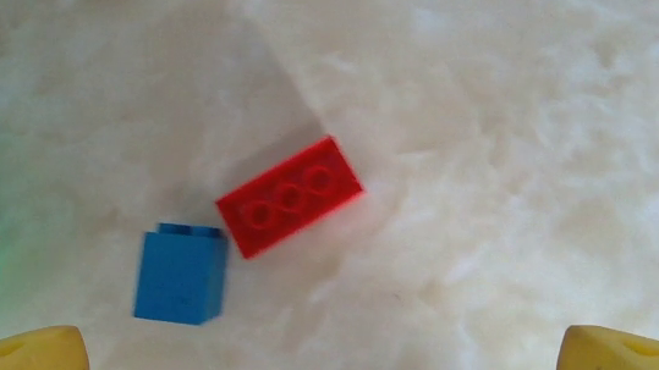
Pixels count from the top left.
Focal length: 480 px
[request] Seen from the camera, in which direction would pushing the red lego at (311, 183) sideways first bring it nearer to the blue lego at (180, 290): right or left?
[a] left
[b] right
[reply] [a] left
[request] Counting the blue lego at (180, 290) and the red lego at (311, 183), how many lie further right in the image than the red lego at (311, 183): one or none?
[a] one
[b] none
[reply] [b] none
